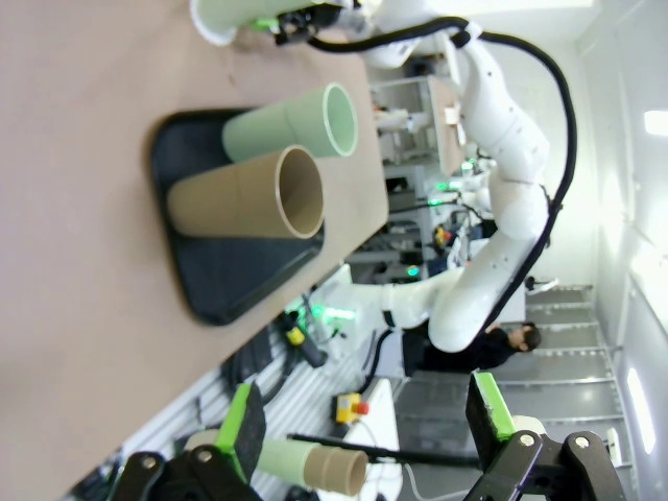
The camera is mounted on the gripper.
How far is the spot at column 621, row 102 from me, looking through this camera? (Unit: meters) 3.225
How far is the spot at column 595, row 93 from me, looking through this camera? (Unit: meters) 3.909
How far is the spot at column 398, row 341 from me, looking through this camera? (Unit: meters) 2.454
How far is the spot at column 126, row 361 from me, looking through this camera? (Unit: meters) 0.337
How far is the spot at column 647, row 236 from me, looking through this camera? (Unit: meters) 2.993
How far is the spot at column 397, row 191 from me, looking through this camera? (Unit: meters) 2.400
